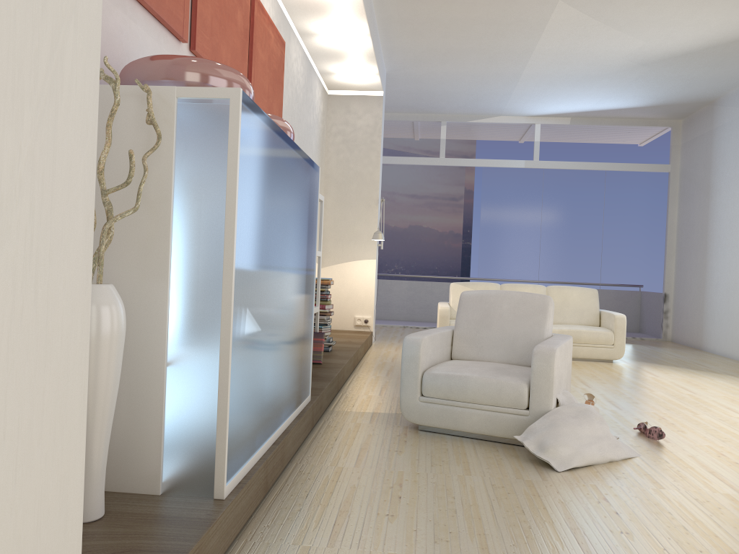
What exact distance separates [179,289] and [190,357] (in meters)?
0.23

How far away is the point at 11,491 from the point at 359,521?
1680 millimetres

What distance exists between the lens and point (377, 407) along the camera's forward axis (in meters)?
4.47

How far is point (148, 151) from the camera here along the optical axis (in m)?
2.05

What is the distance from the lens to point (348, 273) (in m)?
8.22

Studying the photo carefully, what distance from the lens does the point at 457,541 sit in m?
2.31

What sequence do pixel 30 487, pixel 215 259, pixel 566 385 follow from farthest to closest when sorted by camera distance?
pixel 566 385
pixel 215 259
pixel 30 487

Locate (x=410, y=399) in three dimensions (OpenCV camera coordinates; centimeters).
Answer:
(25, 74, 388)

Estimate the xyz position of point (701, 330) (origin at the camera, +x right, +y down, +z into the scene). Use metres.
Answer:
(4.80, 0.78, 9.27)

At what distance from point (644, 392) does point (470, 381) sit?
8.46 ft

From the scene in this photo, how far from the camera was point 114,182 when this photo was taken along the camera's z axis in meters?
2.19

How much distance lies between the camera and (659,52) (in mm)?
7304

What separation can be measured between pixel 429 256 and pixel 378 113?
912cm

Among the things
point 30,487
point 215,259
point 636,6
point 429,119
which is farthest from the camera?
point 429,119

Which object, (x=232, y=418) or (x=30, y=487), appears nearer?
(x=30, y=487)

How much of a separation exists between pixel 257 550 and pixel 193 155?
1356 mm

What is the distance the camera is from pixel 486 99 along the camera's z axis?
31.6 feet

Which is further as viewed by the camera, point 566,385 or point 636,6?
point 636,6

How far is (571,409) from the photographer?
3551mm

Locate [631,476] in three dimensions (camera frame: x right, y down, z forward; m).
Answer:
(1.30, 0.99, 3.16)

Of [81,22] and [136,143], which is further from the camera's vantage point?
[136,143]

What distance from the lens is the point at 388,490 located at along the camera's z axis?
2812 mm

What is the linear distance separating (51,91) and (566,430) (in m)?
3.01
